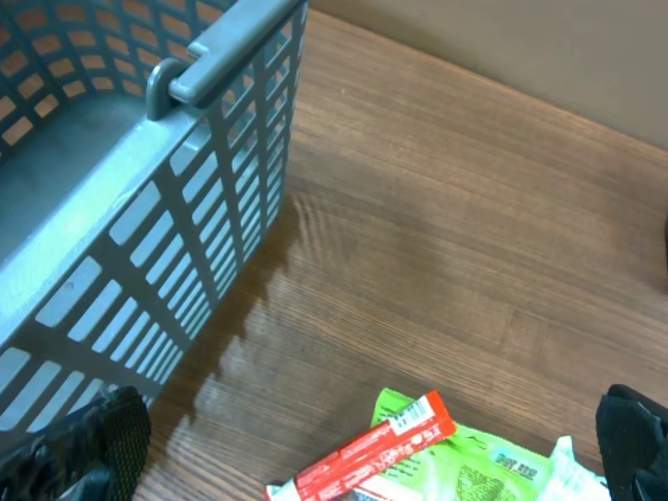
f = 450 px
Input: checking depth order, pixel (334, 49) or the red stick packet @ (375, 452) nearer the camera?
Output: The red stick packet @ (375, 452) is closer.
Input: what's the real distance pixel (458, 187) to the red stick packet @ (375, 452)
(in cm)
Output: Looks like 28.1 cm.
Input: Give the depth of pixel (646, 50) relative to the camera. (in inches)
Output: About 17.3 in.
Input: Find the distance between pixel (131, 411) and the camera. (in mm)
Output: 94 mm or so.
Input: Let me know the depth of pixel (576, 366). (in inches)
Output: 15.7 in, roughly.
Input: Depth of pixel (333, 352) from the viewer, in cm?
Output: About 39.5 cm.
